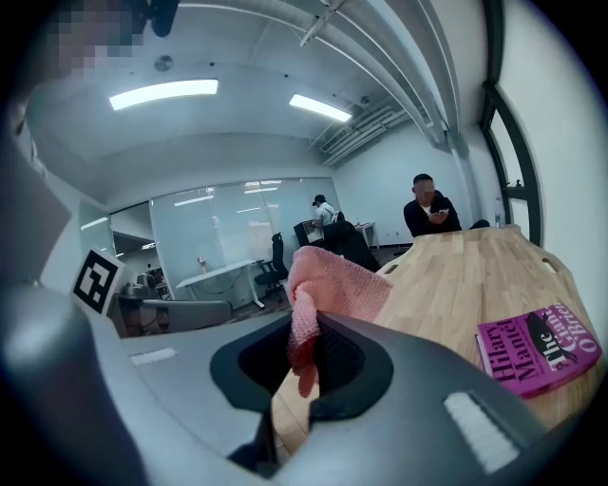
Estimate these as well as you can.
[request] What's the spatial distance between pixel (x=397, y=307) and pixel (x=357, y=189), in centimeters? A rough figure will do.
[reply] 375
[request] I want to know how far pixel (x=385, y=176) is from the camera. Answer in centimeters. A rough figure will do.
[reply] 290
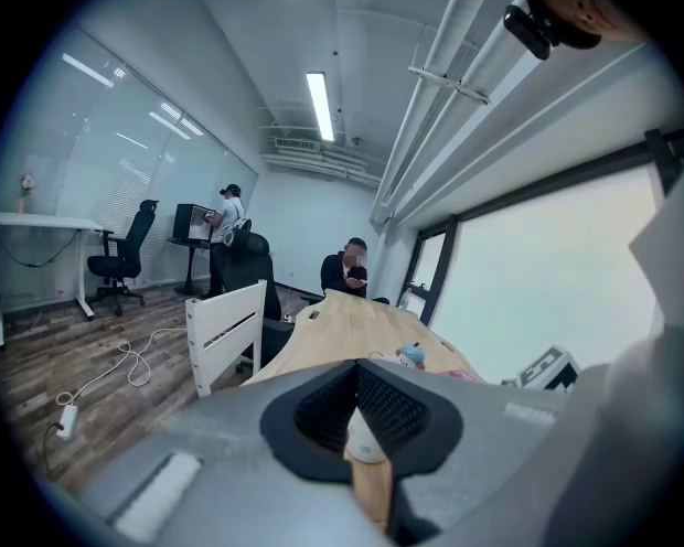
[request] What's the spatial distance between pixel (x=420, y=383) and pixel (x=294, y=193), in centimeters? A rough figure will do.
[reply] 400
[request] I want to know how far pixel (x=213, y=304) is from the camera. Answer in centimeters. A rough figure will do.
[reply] 35
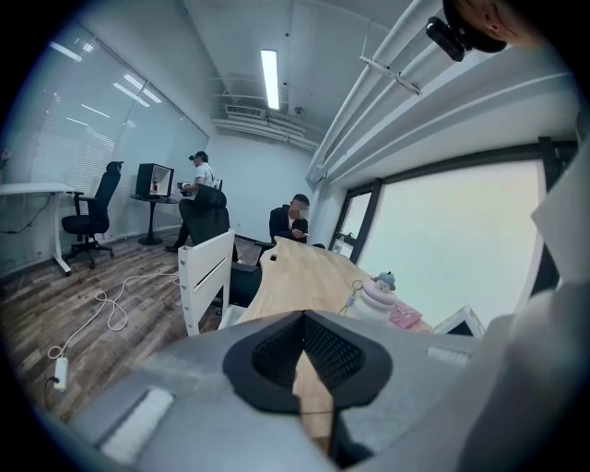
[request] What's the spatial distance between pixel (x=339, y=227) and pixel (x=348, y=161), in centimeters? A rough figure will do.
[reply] 113
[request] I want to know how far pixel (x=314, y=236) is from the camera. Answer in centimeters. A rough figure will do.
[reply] 285
